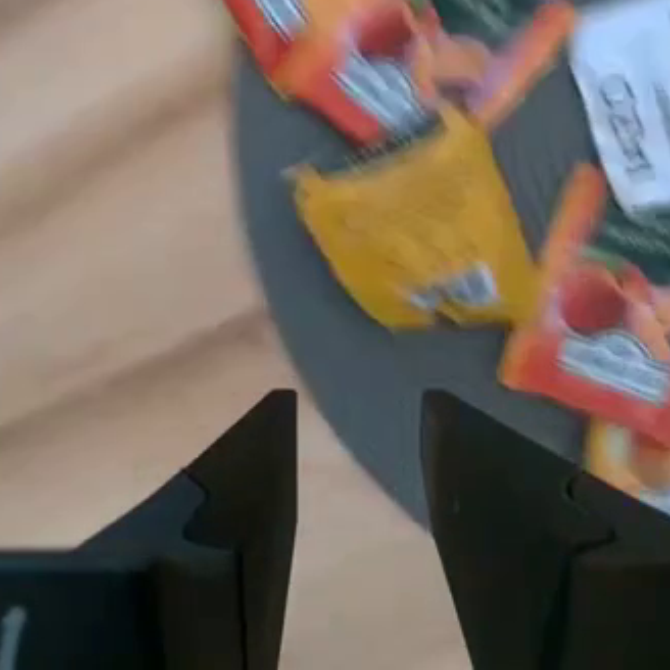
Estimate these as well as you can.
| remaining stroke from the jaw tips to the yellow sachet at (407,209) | 0.111 metres |
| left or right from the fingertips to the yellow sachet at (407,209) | right |
